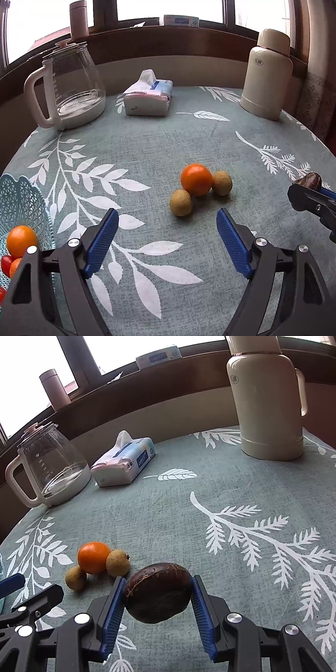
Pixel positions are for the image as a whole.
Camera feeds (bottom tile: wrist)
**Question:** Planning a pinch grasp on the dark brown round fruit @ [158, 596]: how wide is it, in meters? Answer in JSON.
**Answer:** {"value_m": 0.04}

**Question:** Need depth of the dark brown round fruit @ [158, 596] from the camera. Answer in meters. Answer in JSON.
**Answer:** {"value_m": 0.10}

